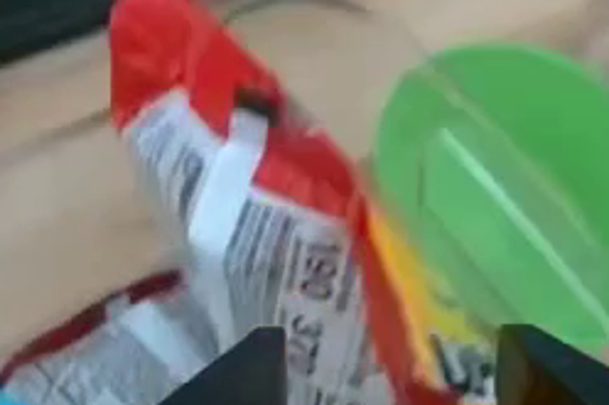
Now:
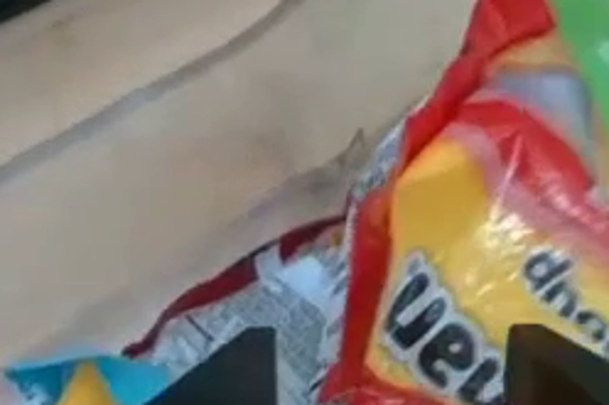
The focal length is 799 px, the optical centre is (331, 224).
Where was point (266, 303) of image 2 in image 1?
[112, 351]
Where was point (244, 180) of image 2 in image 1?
[147, 242]
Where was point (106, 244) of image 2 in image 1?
[10, 292]
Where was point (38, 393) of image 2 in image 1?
out of view
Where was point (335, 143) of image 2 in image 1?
hidden
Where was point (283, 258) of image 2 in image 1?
[129, 305]
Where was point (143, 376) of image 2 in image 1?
out of view
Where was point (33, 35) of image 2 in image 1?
out of view
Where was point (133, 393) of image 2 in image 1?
out of view
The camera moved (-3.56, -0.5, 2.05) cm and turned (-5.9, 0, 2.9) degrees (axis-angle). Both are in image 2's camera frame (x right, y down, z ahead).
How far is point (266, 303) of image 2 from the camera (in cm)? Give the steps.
In image 1: (112, 351)
Lens distortion: small
Without the rotation = (112, 351) rotated by (5.9, 0, -2.9) degrees = (119, 278)
Parallax in x = 119 − 266 = -147 px
Pixels from centre = 119 − 331 = -212 px
Depth = (focal length × move right − pixels from centre × move ahead) ÷ parallax = (799 × (-3.56) − (-212) × 2.05) ÷ (-147) = (-2844.44 − (-434.6)) ÷ (-147) = -2409.84 ÷ (-147) = 16.4 cm
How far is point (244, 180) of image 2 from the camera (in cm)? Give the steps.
In image 1: (147, 242)
Lens distortion: small
Without the rotation = (147, 242) rotated by (5.9, 0, -2.9) degrees = (146, 169)
Parallax in x = 146 − 244 = -98 px
Pixels from centre = 146 − 331 = -185 px
Depth = (focal length × move right − pixels from centre × move ahead) ÷ parallax = (799 × (-3.56) − (-185) × 2.05) ÷ (-98) = (-2844.44 − (-379.25)) ÷ (-98) = -2465.19 ÷ (-98) = 25.2 cm
